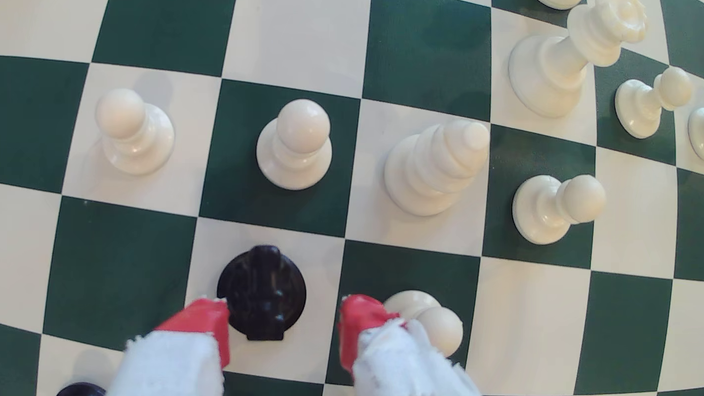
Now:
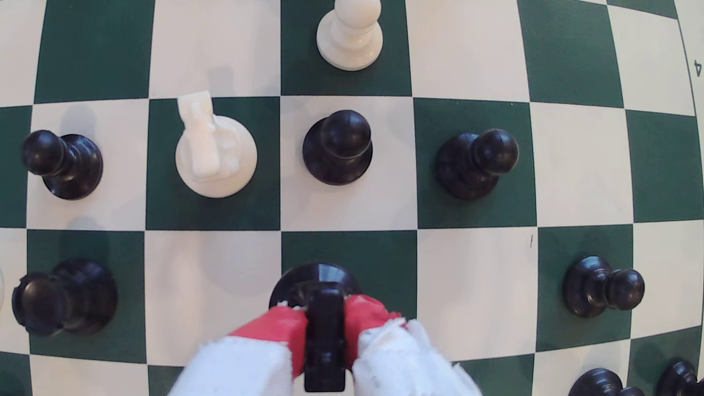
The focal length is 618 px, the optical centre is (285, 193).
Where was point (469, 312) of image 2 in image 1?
out of view
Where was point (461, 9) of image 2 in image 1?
[532, 292]
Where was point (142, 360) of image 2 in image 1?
out of view
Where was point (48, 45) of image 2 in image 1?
[61, 264]
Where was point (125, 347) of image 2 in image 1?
out of view
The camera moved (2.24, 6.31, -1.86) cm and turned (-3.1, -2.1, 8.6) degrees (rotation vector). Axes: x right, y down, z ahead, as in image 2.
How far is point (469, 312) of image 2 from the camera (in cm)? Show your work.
Match in image 1: out of view, so can't triangulate
Depth by eye ≈ 16.1 cm
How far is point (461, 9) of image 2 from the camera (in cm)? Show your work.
Match in image 1: (532, 292)
Lens distortion: too large to triangulate
Depth by eye ≈ 17.0 cm
